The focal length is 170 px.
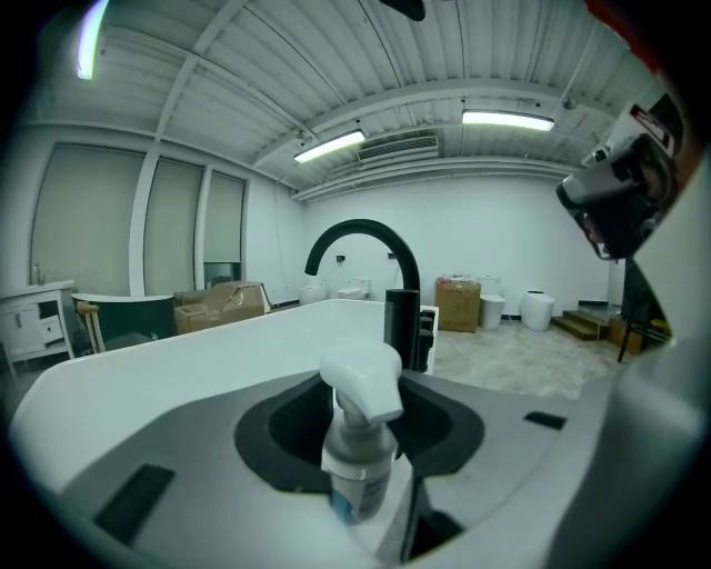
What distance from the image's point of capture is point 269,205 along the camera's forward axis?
3.075m

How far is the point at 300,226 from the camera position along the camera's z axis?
386.2 cm

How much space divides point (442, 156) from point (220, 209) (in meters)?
4.089

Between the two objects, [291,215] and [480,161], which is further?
[291,215]

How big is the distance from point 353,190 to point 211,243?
9.509 feet

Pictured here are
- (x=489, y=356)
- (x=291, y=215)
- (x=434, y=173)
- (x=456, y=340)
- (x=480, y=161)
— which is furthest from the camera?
(x=291, y=215)

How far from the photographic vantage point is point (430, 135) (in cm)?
185.9

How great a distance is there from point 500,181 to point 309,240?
416.8 cm

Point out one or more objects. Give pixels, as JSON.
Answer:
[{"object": "bottle", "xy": [361, 445]}]

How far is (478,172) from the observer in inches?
87.28

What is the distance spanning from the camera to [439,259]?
277.9 centimetres

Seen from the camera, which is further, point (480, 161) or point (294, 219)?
point (294, 219)

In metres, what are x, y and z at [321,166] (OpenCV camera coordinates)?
(-0.720, -2.370, 2.913)

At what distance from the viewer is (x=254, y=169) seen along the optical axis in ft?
8.139

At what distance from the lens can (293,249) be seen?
3.727m

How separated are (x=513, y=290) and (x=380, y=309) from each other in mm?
2809

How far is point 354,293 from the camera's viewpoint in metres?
2.831

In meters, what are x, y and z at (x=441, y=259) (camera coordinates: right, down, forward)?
(1.482, -0.440, 2.765)
